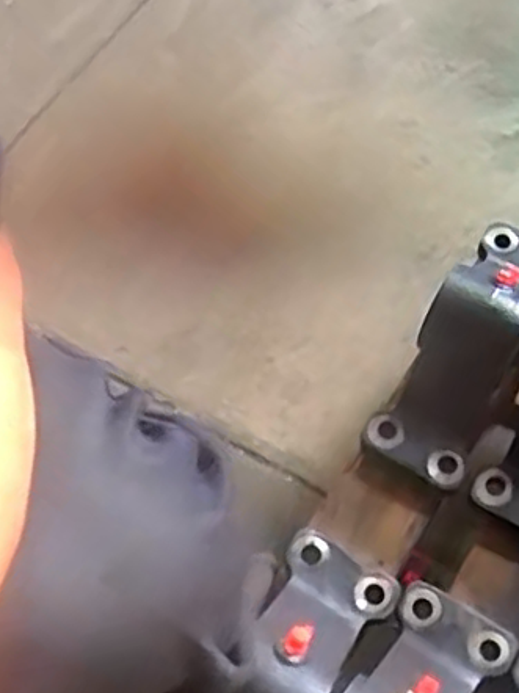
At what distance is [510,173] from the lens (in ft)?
3.076

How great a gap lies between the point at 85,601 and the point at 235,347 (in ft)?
1.895

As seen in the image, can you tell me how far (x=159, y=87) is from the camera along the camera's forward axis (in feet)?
3.414

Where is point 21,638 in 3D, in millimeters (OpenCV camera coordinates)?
(-72, 89, 276)

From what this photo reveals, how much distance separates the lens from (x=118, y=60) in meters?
1.058

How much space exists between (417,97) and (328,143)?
0.118 m

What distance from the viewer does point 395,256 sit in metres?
0.903

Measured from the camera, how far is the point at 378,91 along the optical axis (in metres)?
0.996

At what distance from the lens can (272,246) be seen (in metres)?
0.917

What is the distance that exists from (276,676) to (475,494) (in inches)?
8.00

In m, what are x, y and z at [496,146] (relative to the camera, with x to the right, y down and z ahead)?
(0.258, -0.218, 0.943)

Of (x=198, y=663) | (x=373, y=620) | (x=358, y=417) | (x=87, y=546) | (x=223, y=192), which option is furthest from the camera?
(x=223, y=192)

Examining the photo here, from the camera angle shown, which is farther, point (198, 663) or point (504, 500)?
point (504, 500)

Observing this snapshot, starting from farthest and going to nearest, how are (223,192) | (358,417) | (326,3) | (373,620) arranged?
(326,3), (223,192), (358,417), (373,620)

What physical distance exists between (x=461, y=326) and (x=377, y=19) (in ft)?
1.882

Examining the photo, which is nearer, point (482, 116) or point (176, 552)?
point (176, 552)

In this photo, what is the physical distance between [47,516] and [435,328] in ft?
1.365

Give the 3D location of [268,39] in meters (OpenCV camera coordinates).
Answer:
(0.012, -0.375, 1.077)

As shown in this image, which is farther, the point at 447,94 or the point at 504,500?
the point at 447,94

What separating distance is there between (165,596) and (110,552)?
25mm

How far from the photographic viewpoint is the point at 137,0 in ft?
3.661

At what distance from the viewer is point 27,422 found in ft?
0.926

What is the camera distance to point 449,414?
25.12 inches
